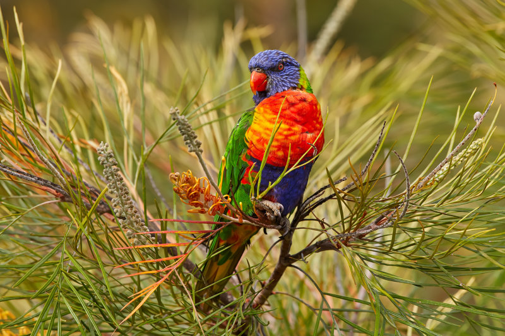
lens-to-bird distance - 64.1 cm
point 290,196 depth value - 65.3 cm
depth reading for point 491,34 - 62.3 cm
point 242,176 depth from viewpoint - 64.7 cm
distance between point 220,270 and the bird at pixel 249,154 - 11.7 cm
